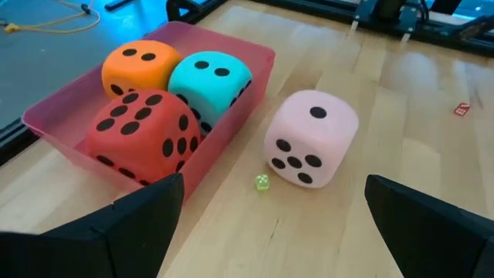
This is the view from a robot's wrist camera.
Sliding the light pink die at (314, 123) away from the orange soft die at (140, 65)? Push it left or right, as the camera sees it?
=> Right
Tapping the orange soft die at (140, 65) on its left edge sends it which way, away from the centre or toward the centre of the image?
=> Toward the centre
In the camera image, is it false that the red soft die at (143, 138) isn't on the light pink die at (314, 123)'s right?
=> No
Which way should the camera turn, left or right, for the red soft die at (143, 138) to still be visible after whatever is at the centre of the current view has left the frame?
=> Left
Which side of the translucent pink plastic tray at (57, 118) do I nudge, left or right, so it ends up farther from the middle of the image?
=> Right
